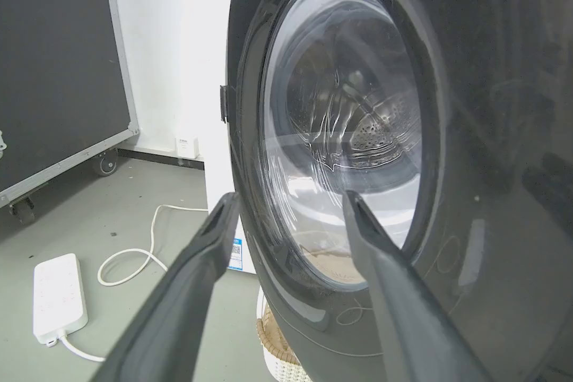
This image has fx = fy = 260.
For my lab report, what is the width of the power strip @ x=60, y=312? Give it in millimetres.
approximately 112 mm

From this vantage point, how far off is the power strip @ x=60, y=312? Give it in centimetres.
approximately 55 cm

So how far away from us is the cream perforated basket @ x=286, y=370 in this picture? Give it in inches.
approximately 17 in

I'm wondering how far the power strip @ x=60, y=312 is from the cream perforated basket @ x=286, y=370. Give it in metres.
approximately 0.52 m

